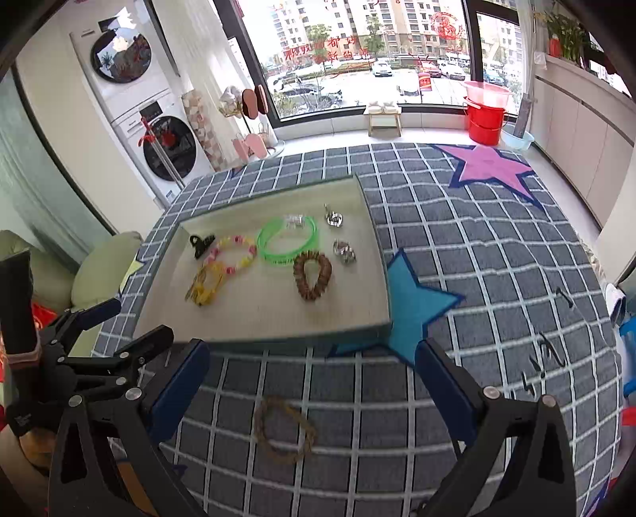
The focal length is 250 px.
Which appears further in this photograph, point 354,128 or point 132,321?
point 354,128

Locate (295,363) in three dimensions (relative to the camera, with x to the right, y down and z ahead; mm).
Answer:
(-14, 81, 205)

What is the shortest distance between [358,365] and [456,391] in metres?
0.131

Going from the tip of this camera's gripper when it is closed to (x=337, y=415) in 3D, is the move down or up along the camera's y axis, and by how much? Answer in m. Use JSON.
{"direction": "down", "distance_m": 0.077}

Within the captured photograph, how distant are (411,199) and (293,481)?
338mm

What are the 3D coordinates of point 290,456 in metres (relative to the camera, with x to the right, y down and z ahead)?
(-0.017, 0.148, 0.154)

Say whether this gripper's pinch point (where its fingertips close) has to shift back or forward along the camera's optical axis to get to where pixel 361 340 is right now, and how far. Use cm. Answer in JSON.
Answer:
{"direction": "forward", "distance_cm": 6.6}

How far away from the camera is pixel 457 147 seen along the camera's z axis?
34.9cm

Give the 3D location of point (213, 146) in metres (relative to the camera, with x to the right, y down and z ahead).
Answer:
(-0.794, -1.011, 1.680)

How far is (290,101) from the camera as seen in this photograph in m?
1.689

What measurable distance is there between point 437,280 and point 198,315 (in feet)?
0.859

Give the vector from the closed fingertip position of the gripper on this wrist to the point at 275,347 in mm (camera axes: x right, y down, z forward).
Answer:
(-33, 31, 80)

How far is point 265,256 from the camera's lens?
0.273 meters

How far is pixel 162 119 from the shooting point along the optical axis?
3.901 feet

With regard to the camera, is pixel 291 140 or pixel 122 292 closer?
pixel 122 292

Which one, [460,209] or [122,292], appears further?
[122,292]

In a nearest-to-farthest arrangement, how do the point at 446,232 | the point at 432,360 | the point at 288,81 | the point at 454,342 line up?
the point at 432,360, the point at 454,342, the point at 446,232, the point at 288,81

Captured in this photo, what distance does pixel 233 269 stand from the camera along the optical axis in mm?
282

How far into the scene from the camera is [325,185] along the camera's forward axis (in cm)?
30.8

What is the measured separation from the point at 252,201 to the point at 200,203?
180 millimetres

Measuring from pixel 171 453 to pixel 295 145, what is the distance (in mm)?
2028

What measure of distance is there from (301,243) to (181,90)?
2034mm

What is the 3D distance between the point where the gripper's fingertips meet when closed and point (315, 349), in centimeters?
8.6

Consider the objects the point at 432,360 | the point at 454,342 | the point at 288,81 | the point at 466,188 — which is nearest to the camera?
the point at 432,360

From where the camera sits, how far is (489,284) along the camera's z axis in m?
0.196

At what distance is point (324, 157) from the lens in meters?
0.414

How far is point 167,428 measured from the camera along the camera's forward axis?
61 millimetres
